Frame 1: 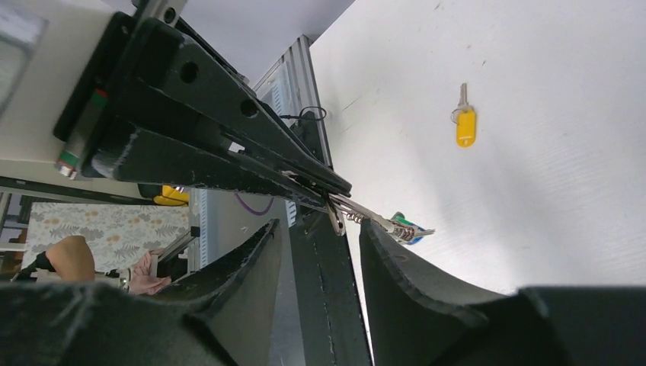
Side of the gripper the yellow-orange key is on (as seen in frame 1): right
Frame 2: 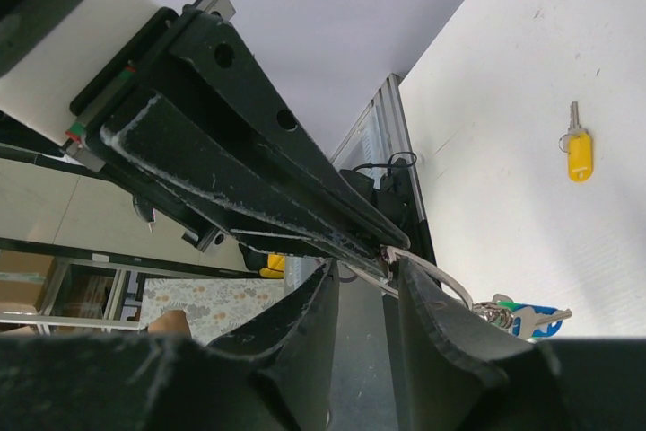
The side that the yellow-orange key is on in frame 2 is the right.
